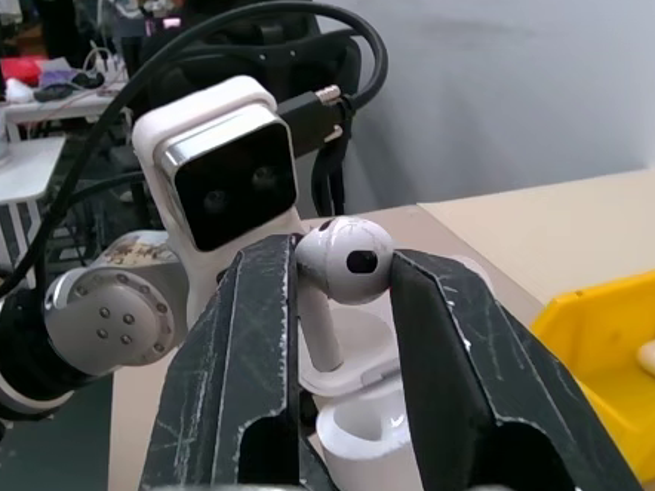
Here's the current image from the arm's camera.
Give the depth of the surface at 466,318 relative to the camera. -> The camera is 7.2 centimeters from the surface at 466,318.
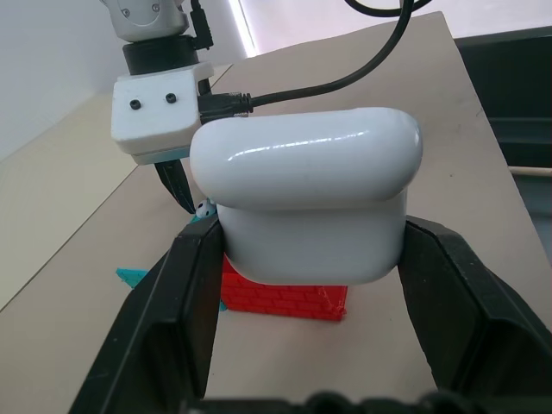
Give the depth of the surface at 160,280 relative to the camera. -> The camera is 6.8 centimeters from the surface at 160,280.
